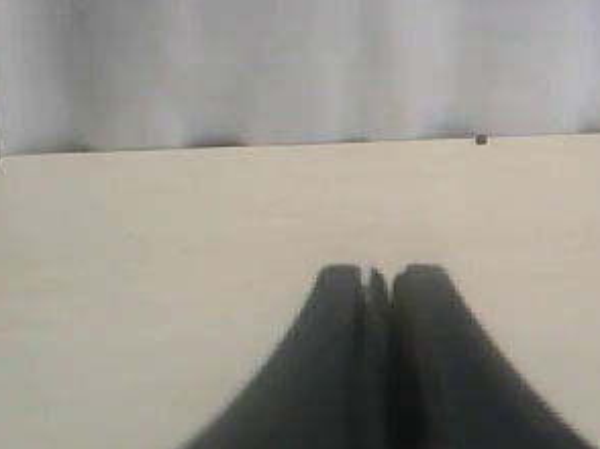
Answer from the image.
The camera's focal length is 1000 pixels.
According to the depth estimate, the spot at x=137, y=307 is 53 cm from the camera.
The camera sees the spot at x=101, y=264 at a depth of 57 cm.
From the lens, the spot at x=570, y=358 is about 47 cm away.
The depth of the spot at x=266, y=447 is 8 cm.
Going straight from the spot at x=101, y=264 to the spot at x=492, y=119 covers 27 cm.
